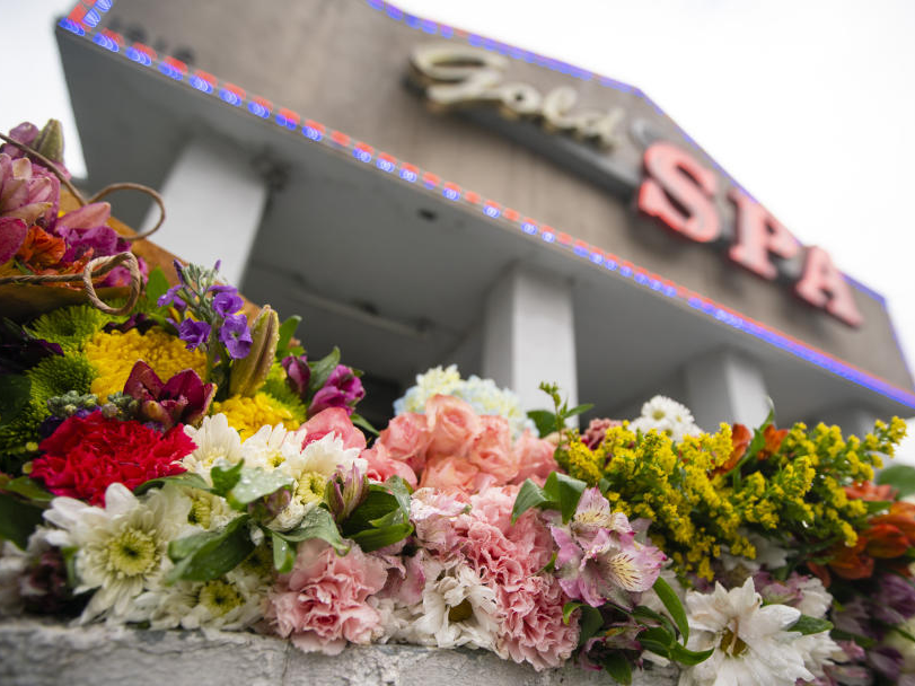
- What distance is the pink carnation at (327, 599) from the camera at, in cm? Number only.
= 26.2
- Does the white chrysanthemum at (119, 544) surpass 3 centimetres in width? Reply YES or NO.
= YES.
- What's the end-to-end length of the red carnation at (106, 456), in cm? Number only.
= 7.5
- The pink carnation at (327, 599) width, in cm? Number only.
= 5.1
